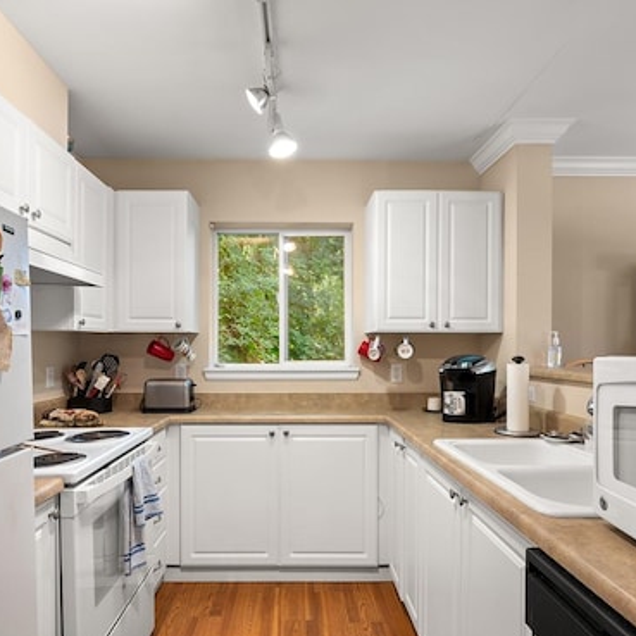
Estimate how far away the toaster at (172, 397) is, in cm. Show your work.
Opposite edges: (140, 400), (196, 400)
True size ≈ 33.6 cm
Size in pixels = 196 - 140 = 56 px
Focal length ≈ 490 px
Depth = focal length × true size / size in pixels = 490 × 33.6 / 56 = 294.0 cm
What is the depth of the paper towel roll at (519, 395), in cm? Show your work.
Opposite edges: (522, 357), (522, 433)
True size ≈ 35.2 cm
Size in pixels = 433 - 357 = 76 px
Depth = focal length × true size / size in pixels = 490 × 35.2 / 76 = 226.9 cm
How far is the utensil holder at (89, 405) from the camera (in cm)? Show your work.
Opposite edges: (66, 402), (112, 406)
True size ≈ 27.5 cm
Size in pixels = √((112 - 66)² + (406 - 402)²) = 46 px
Depth = focal length × true size / size in pixels = 490 × 27.5 / 46 = 292.9 cm
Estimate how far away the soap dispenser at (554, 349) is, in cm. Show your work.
Opposite edges: (554, 330), (553, 368)
True size ≈ 19.7 cm
Size in pixels = √((554 - 553)² + (368 - 330)²) = 38 px
Depth = focal length × true size / size in pixels = 490 × 19.7 / 38 = 254.0 cm
